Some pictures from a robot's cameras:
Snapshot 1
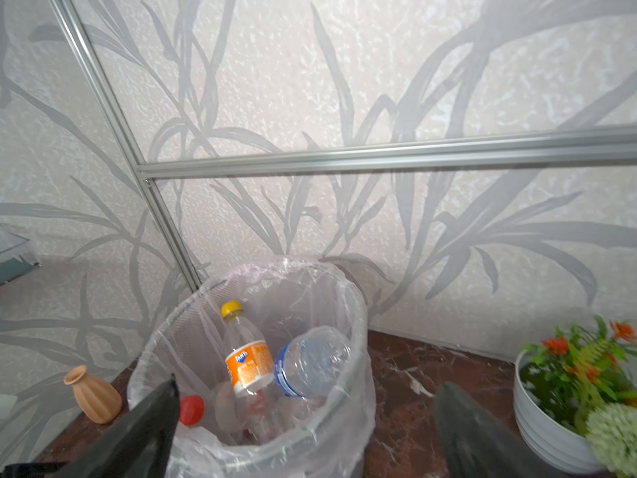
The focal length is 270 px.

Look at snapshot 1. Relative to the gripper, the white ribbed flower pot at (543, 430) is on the right.
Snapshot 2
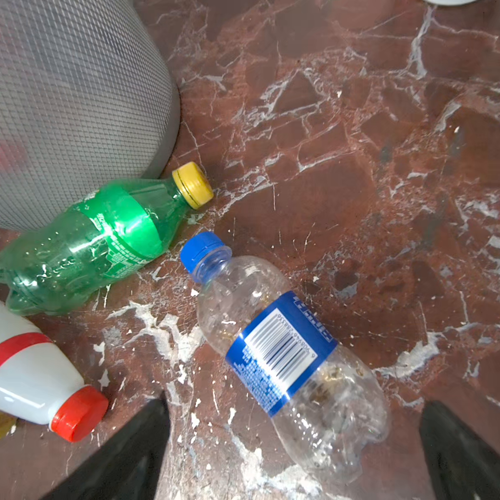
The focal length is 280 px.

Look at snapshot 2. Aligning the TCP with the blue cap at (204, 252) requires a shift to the left.
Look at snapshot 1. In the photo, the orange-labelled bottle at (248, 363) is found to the left of the gripper.
